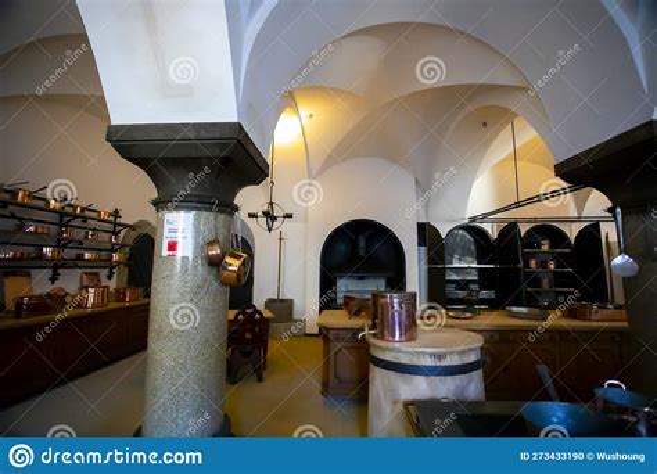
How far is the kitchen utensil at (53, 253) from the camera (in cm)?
399.6
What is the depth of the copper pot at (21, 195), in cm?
353.7
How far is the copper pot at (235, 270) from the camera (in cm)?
152.5
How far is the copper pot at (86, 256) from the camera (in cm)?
452.7
